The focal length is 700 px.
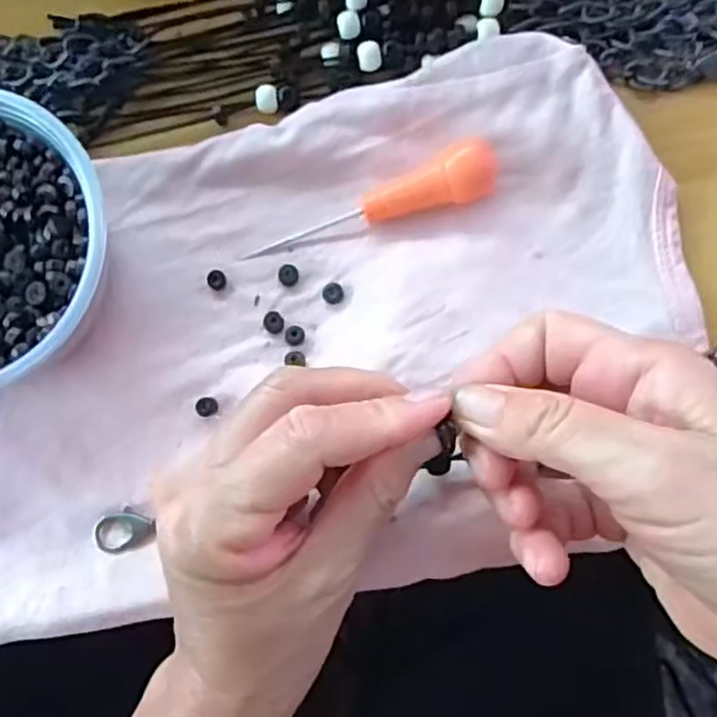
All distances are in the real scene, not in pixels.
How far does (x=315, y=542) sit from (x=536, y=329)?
3.73 inches

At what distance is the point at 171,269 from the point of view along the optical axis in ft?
0.920

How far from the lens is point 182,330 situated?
0.275m

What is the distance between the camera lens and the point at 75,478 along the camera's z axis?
0.261m

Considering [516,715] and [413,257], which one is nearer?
[413,257]

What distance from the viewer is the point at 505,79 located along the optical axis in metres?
0.279

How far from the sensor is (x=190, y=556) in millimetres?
189

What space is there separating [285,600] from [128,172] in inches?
7.14

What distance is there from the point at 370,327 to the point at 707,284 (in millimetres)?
128

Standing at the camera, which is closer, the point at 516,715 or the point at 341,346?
the point at 341,346

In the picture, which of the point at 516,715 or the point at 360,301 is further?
the point at 516,715

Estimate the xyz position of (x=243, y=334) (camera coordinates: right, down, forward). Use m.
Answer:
(-0.047, -0.008, 0.275)

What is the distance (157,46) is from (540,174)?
0.165 metres

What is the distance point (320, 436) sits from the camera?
19.1 cm

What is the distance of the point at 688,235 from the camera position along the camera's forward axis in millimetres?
281

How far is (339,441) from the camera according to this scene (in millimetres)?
193

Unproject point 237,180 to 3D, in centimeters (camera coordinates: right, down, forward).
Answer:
(-5.0, -7.0, 28.3)

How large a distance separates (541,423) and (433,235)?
10.6cm

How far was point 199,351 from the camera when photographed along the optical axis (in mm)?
274

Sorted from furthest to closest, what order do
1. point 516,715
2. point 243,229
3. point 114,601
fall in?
point 516,715 > point 243,229 > point 114,601

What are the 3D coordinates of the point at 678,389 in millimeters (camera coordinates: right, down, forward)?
(84, 9, 191)

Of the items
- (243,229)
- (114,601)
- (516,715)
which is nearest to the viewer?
(114,601)

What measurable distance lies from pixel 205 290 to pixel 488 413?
13.0 cm
